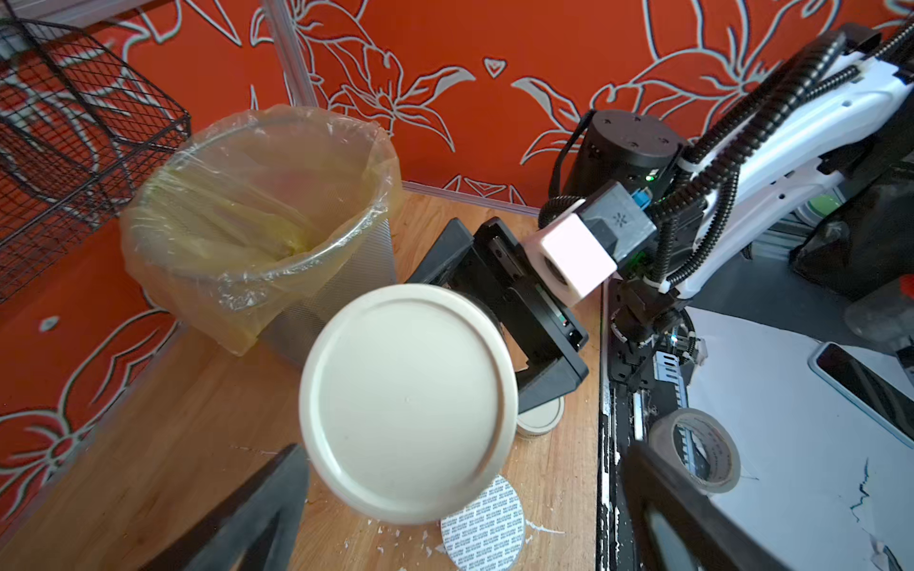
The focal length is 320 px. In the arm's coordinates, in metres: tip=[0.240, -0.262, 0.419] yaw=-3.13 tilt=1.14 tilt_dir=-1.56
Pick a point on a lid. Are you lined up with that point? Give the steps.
Lid: at (407, 397)
Spot straight below the gripper: (462, 474)
Error right in the image ~ -0.020 m
Error up in the image ~ 0.020 m
Image right, in the arm's axes = (cos(yaw), sin(yaw)) = (cos(-3.13), sin(-3.13)) = (-1.000, -0.012)
Image up, in the arm's axes = (-sin(yaw), cos(yaw)) = (0.012, -1.000)
Move = error right * image right + error up * image up = -0.020 * (-1.000, -0.012) + 0.020 * (0.012, -1.000) = (0.020, -0.020) m
Goal = tip + move = (0.240, -0.262) + (0.020, -0.020) = (0.260, -0.282) m
Distance to move = sqrt(0.020**2 + (-0.020)**2) = 0.028 m
Lined up (within 0.02 m)? 0.028 >= 0.02, so no
